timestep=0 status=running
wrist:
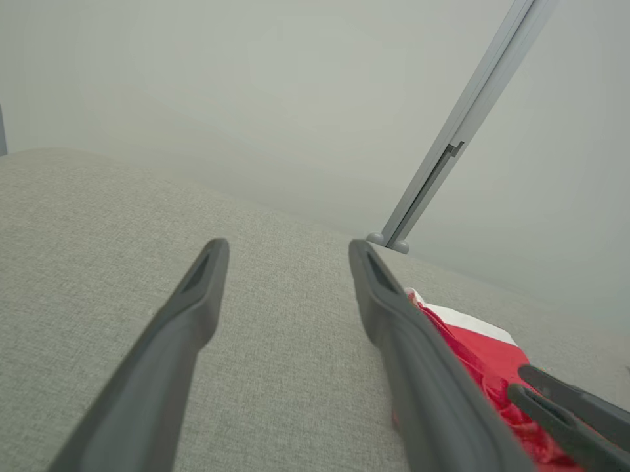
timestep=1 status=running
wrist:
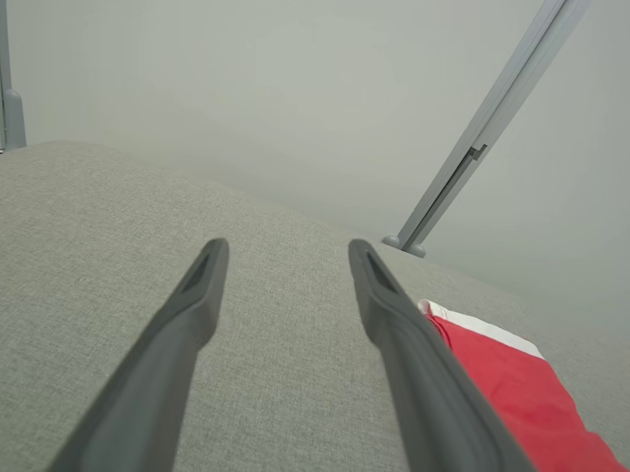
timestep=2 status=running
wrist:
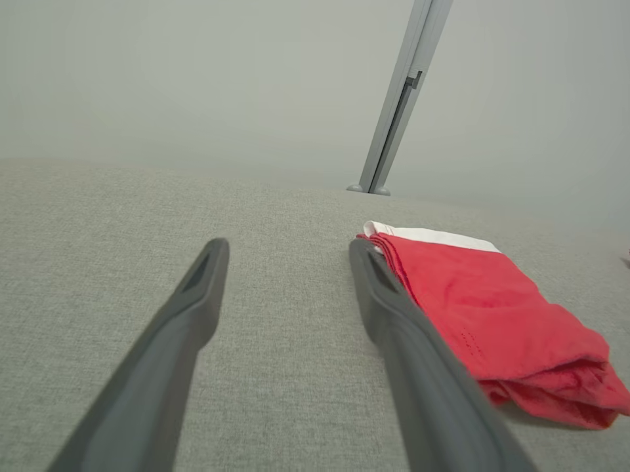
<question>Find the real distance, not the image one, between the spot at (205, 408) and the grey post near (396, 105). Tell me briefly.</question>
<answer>Estimated: 666 mm.</answer>
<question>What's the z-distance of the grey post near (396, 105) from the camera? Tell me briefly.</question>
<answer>681 mm.</answer>
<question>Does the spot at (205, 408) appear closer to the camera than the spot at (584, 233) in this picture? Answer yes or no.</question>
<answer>yes</answer>
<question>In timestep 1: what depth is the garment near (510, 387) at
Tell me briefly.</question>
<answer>The garment near (510, 387) sits about 243 mm away.</answer>
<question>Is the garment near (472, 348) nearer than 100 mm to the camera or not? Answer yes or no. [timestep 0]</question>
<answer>no</answer>
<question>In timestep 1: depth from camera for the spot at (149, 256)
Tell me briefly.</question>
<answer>Roughly 285 mm from the viewpoint.</answer>
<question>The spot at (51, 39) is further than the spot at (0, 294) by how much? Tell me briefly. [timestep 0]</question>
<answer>Estimated 399 mm.</answer>
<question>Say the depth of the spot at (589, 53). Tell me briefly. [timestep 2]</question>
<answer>The spot at (589, 53) sits about 632 mm away.</answer>
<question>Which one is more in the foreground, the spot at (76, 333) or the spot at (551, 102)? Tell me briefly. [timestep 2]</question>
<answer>It looks like the spot at (76, 333) is nearer.</answer>
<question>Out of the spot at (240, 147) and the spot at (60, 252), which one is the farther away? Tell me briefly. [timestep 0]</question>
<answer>The spot at (240, 147), I'd say.</answer>
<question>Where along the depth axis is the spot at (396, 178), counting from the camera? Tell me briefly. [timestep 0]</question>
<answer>729 mm.</answer>
